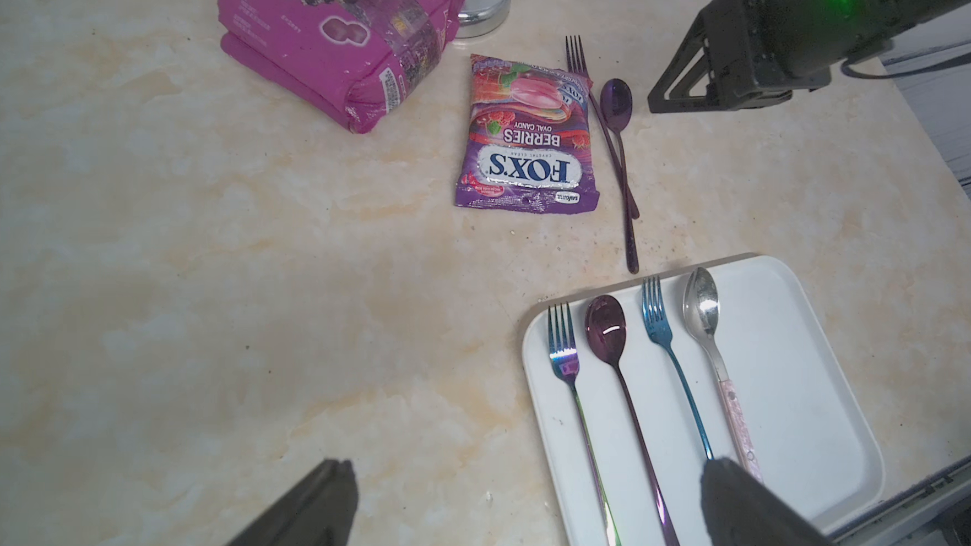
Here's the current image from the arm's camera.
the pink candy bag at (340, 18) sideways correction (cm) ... 13 to the left
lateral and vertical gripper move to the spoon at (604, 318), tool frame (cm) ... 8 to the right and 9 down
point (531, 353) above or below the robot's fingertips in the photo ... above
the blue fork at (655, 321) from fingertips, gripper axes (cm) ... 13 to the right, 11 down and 20 forward
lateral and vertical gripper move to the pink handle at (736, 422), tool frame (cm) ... 19 to the right and 17 down
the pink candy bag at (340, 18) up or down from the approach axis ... up
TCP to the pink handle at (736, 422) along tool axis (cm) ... 16
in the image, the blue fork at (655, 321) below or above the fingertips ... above
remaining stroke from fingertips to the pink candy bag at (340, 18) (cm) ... 27
